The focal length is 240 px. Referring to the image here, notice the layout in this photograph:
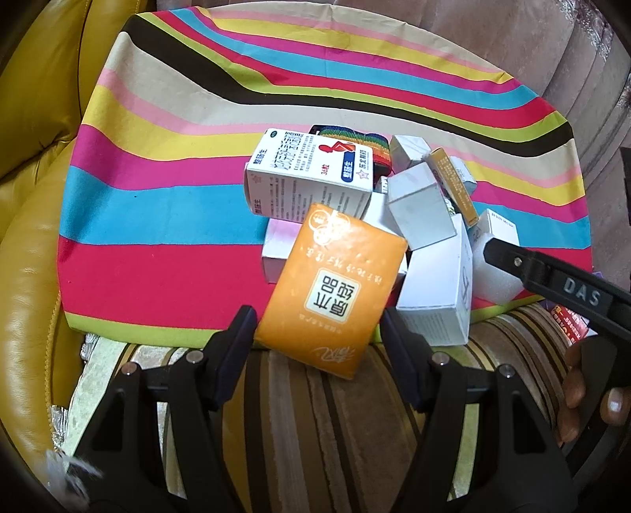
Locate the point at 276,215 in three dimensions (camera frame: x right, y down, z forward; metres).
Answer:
(-0.026, -0.020, 0.147)

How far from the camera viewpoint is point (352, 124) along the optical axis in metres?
0.295

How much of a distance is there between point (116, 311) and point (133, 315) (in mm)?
17

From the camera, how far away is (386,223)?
0.521ft

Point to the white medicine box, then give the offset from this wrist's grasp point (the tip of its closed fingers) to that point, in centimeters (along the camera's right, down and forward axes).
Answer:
[311, 177], offset (-0.3, -7.0, -1.2)

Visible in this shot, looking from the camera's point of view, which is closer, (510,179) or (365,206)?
(365,206)

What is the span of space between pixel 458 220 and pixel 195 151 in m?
0.258

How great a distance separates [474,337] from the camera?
0.477ft

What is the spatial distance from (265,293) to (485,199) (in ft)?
0.937

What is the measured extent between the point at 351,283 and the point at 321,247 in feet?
0.071

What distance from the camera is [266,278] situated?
0.519ft

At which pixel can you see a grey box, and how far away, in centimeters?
[422, 208], 13.7 centimeters

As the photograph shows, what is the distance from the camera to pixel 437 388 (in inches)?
2.39

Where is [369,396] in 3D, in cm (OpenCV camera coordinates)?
(2.5, 7.4, 10.3)

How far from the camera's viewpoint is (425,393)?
6.1 centimetres

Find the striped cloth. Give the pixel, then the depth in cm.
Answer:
(165, 220), 17.7 cm

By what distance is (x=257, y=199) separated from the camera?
0.136 meters

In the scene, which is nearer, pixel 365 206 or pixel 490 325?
pixel 365 206

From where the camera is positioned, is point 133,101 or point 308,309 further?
point 133,101

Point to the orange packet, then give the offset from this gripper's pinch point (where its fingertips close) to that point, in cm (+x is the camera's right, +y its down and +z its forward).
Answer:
[335,292], offset (0.8, -1.5, -2.2)

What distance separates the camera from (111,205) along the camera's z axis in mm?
171
